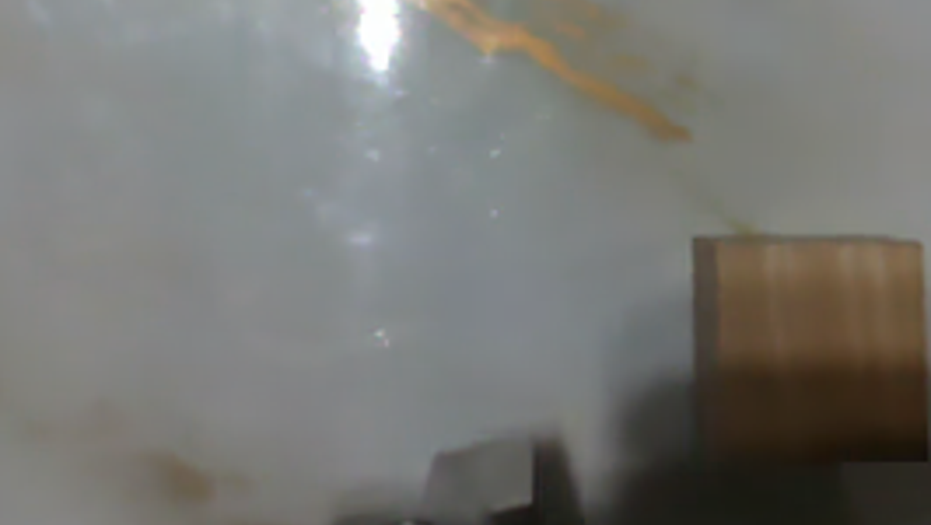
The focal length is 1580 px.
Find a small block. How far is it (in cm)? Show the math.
Location: (813, 344)
Edges: (810, 239), (810, 463)
Span in the image = 463 - 239 = 224 px
Real span ~ 3.1 cm
Distance = focal length * real span / span in the image = 1580 * 3.1 / 224 = 21.9 cm
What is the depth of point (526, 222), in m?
0.252
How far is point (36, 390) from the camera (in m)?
0.248
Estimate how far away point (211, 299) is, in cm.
25.0
